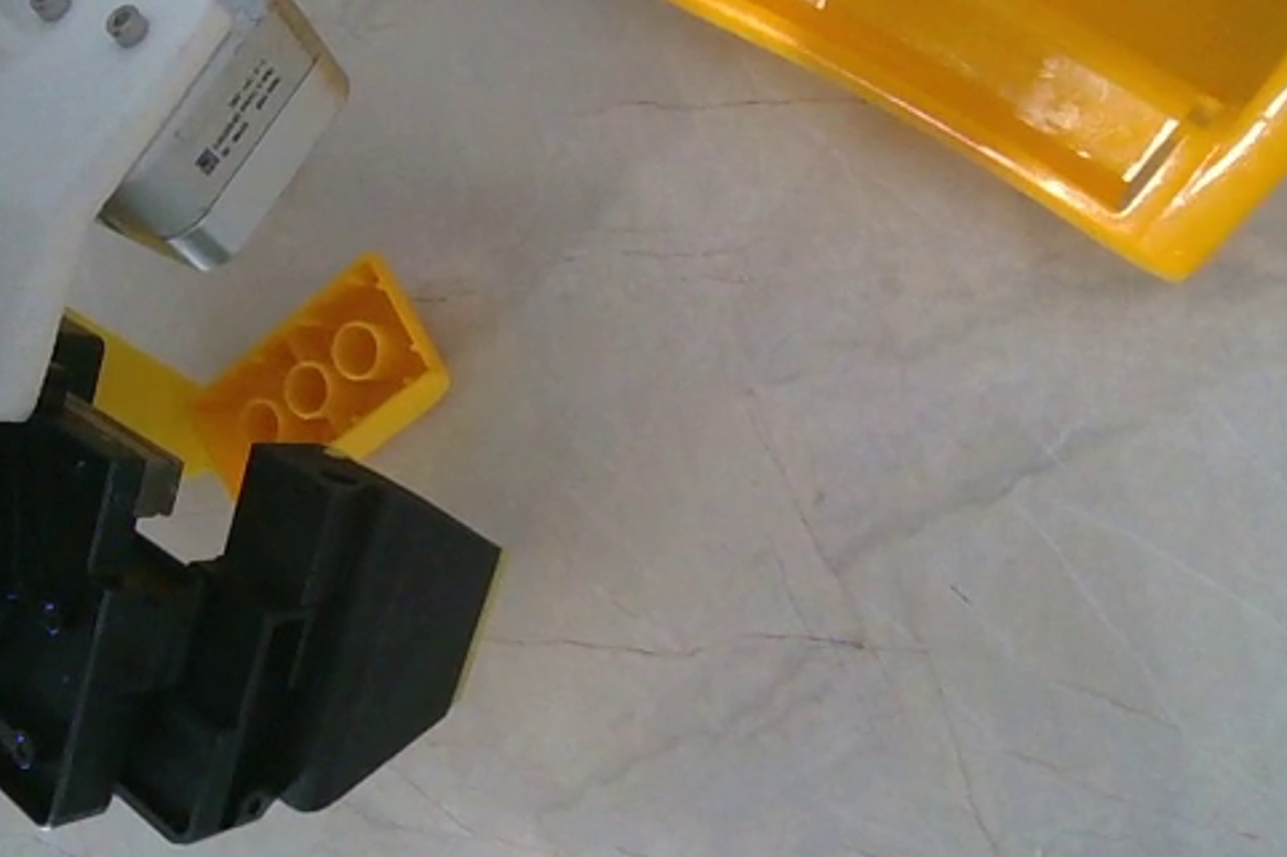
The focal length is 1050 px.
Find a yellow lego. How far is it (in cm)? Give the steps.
Pixel: (351, 369)
Edges: (273, 334), (369, 452)
Span in pixels = √((369 - 273)² + (452 - 334)²) = 152 px
Physical span ≈ 3.5 cm
Depth = focal length × physical span / span in pixels = 1050 × 3.5 / 152 = 24.2 cm
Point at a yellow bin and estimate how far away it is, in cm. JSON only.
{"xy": [1080, 36], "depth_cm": 15.5}
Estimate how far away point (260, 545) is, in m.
0.166
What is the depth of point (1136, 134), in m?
0.156
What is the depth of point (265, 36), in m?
0.159
